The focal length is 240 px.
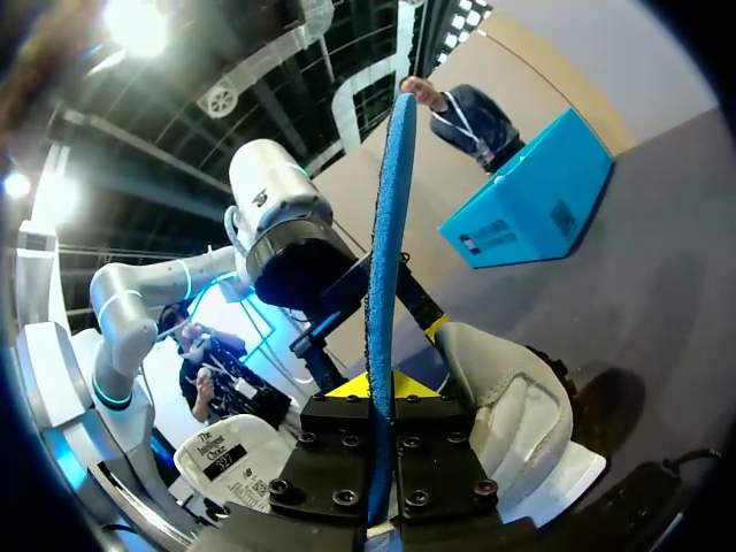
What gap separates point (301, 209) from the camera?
8.87 inches

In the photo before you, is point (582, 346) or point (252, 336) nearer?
point (582, 346)

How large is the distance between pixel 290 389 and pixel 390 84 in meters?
6.167

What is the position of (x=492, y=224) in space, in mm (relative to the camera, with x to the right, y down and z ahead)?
(186, -99, 378)

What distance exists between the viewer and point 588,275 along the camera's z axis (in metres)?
0.201

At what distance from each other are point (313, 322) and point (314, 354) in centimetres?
3.0

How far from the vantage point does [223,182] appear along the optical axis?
3999 mm

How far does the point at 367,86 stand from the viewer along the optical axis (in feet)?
13.341

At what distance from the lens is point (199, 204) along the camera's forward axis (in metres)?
3.825

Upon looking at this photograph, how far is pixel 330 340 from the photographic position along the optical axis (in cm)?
183.2

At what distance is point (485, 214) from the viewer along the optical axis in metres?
0.371

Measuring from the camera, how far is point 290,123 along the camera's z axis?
3.989m

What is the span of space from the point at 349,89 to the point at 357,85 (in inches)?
7.96

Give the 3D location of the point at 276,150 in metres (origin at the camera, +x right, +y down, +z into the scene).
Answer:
(-0.143, -0.176, 0.264)

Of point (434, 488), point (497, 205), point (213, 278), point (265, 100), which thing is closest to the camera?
point (434, 488)

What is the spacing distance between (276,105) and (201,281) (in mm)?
4778

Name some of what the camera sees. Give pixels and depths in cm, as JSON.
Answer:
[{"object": "insole", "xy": [386, 289], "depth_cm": 8.2}]

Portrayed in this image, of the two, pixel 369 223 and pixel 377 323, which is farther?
pixel 369 223
